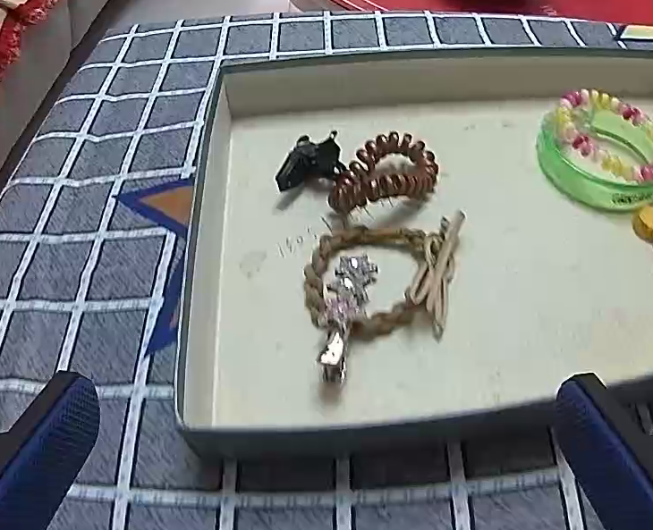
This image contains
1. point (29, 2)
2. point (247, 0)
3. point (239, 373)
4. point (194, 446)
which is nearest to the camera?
point (194, 446)

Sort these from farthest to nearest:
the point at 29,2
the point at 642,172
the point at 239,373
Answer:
1. the point at 29,2
2. the point at 642,172
3. the point at 239,373

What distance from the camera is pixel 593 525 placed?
0.524 ft

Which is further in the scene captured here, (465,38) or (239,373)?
(465,38)

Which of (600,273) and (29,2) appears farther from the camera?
(29,2)

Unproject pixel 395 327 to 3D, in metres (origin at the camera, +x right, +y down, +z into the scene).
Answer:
(0.027, 0.025, 0.215)

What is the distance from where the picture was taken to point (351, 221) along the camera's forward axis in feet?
0.822

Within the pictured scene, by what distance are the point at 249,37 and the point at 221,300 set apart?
0.241 m

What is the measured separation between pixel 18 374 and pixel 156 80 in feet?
0.748

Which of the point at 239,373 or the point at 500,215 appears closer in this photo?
the point at 239,373

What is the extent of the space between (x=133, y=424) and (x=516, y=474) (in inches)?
5.55

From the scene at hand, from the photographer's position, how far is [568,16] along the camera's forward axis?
2.122ft

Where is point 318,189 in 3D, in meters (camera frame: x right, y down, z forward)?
(-0.004, -0.036, 0.267)

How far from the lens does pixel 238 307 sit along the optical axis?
8.92 inches

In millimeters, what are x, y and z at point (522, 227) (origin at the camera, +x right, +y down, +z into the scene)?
(91, -16, 244)

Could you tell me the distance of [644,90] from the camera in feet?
1.012

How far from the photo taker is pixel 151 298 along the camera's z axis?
0.768 feet

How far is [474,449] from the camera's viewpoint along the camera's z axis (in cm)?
18.4

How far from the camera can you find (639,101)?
1.019 feet

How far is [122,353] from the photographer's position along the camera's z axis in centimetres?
21.8

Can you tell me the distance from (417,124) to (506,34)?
0.500ft

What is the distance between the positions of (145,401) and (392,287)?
0.110 meters

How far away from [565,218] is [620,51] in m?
0.139
